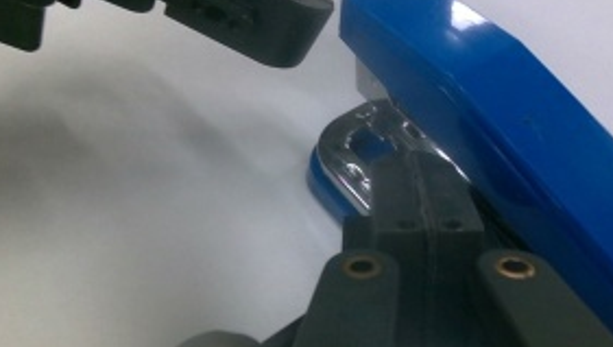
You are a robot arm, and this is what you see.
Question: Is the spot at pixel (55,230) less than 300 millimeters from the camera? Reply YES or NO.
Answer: YES

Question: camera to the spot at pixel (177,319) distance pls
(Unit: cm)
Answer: About 13.0 centimeters

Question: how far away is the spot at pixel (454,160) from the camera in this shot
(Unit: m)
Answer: About 0.096 meters

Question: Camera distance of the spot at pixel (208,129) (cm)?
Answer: About 17.7 centimeters

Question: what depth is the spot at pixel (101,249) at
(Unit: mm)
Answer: About 149 millimeters

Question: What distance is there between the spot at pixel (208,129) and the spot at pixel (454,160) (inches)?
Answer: About 4.1 inches

